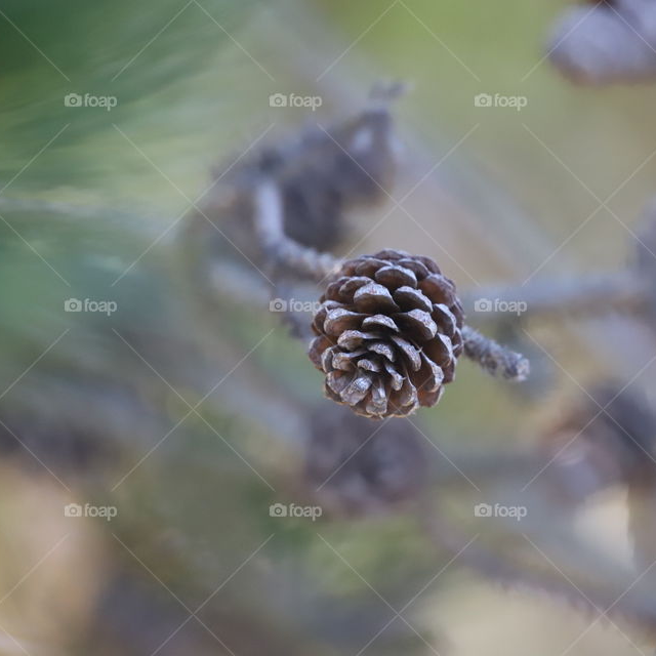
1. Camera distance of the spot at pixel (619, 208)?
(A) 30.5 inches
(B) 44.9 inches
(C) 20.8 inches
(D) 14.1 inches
C
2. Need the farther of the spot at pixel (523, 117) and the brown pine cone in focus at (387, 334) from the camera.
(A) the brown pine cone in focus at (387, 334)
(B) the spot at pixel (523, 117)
B
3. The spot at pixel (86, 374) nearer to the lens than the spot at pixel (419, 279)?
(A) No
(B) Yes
A
